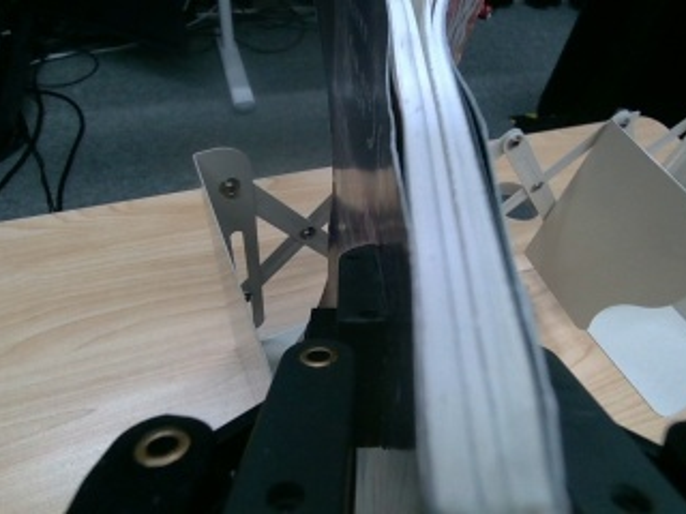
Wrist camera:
<question>For the log: distance between the spot at pixel [260, 243] and the spot at pixel [3, 178]? In millimeters, please.</question>
<answer>Straight line: 1220 mm.</answer>
<question>What distance separates the spot at pixel [309, 174] from the camera? In millimeters, please.</question>
<answer>About 433 mm from the camera.</answer>
<question>At what distance from the camera does the spot at pixel [7, 155] appear? In millimeters, please.</question>
<answer>Around 1280 mm.</answer>
<question>Estimate depth: the spot at pixel [260, 243]. In millimeters, please.</question>
<answer>It's 367 mm away.</answer>
<question>How far is the spot at pixel [3, 178] from where the picture was taken? In millimeters, please.</question>
<answer>Roughly 1233 mm from the viewpoint.</answer>
<question>How far back from the lens is the spot at pixel [284, 343]? In millimeters, please.</question>
<answer>That's 325 mm.</answer>
